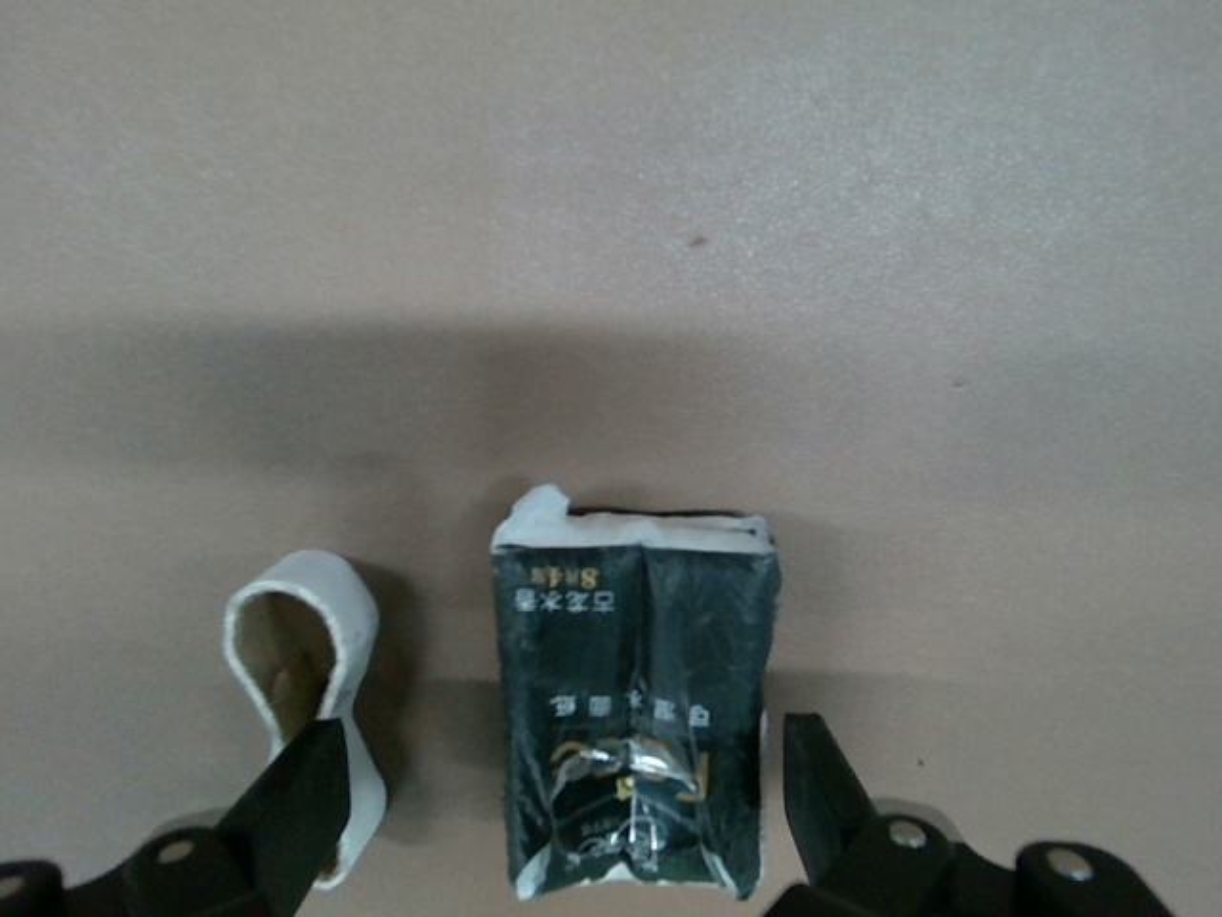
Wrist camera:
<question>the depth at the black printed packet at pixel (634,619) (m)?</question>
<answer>Somewhere near 0.129 m.</answer>
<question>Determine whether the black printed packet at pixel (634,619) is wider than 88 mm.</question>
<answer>No</answer>
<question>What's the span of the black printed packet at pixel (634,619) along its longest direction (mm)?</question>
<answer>It's 68 mm long.</answer>
